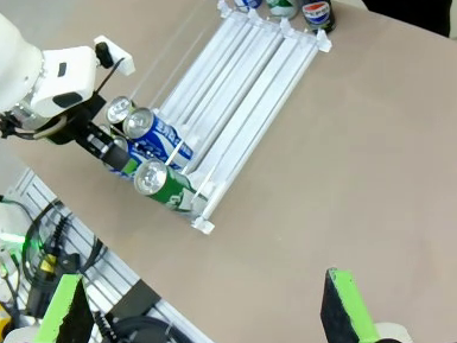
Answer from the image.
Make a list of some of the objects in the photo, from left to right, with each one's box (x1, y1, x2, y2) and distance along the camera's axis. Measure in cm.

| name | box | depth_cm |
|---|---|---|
| blue soda can | [100, 125, 148, 179] | 60.5 |
| blue soda can | [123, 108, 193, 170] | 61.9 |
| green soda can | [134, 159, 208, 214] | 57.4 |
| white can rack | [150, 0, 331, 234] | 74.7 |

